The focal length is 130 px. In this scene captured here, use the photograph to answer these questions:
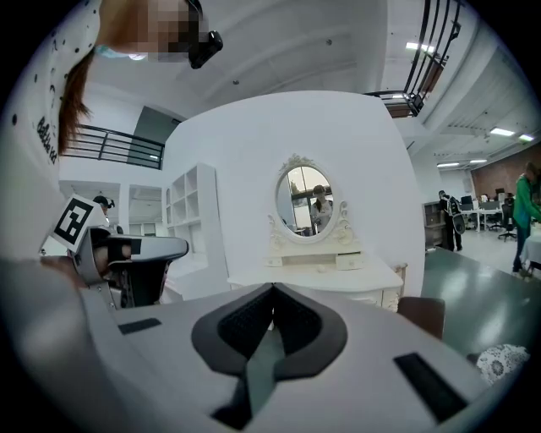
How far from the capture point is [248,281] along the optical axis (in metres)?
0.753

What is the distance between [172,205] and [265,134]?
153.2 centimetres

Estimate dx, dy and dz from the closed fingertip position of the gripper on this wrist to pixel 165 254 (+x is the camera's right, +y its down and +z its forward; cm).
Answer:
(-13.0, -0.8, 2.4)

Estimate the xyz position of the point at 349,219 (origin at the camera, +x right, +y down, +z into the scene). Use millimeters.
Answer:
(539, 4, 822)

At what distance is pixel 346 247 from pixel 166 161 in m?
3.661

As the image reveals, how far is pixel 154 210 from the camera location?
2.647 meters

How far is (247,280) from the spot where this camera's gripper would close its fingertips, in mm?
757

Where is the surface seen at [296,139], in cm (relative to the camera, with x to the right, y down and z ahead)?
(20.1, -68.9, 98.9)

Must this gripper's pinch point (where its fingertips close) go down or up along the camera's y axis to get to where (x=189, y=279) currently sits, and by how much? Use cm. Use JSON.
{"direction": "down", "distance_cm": 50.7}

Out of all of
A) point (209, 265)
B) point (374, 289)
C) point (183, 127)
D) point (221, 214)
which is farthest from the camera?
point (183, 127)

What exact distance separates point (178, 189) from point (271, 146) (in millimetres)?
1440

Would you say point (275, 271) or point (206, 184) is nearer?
point (275, 271)

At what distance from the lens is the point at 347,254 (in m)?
0.702

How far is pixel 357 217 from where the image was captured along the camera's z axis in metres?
0.800

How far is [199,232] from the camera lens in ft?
5.292

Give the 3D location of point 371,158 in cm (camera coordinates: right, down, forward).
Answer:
(72.0, -44.1, 74.6)

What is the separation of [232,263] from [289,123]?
155.6 cm

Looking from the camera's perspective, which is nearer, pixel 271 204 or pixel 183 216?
pixel 271 204

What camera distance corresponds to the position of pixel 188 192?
1.357m

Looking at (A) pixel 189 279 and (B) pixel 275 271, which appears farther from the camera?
(A) pixel 189 279

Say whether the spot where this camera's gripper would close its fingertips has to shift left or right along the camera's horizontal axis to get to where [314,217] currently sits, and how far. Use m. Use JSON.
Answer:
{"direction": "right", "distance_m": 0.325}

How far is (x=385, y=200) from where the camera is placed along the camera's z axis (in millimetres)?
716

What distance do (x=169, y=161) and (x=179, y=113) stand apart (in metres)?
2.016

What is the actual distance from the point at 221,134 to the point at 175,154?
1.479 m

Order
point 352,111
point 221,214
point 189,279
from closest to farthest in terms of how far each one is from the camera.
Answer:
1. point 352,111
2. point 189,279
3. point 221,214

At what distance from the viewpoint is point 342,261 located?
659 millimetres

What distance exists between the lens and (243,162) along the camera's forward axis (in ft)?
4.104
